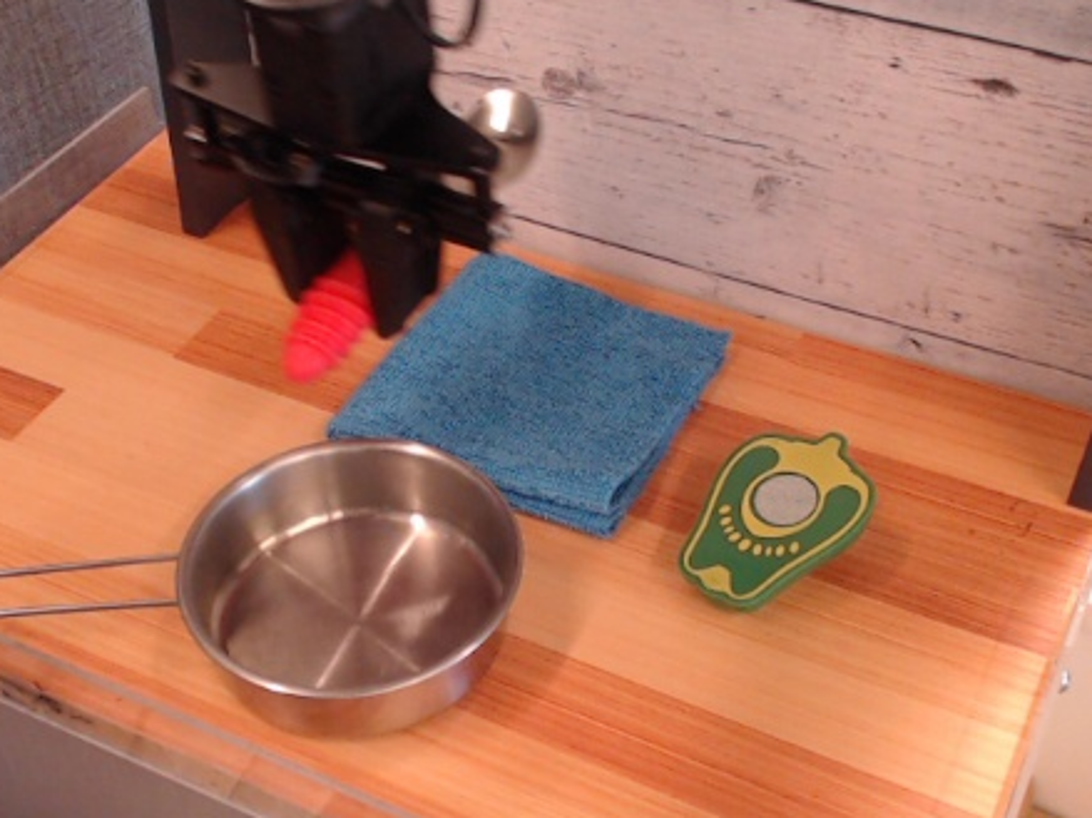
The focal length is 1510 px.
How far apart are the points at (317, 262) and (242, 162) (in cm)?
4.3
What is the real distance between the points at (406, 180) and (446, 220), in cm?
1.5
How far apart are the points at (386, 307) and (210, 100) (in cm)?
7.5
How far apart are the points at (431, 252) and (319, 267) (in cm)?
3.8
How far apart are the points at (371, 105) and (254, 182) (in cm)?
4.4
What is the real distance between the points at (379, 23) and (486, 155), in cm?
4.4
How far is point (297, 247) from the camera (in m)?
0.447
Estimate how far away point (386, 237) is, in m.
0.415
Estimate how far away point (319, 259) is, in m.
0.460
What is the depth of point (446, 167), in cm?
39.6
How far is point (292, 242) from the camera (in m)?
0.444
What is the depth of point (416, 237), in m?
0.424
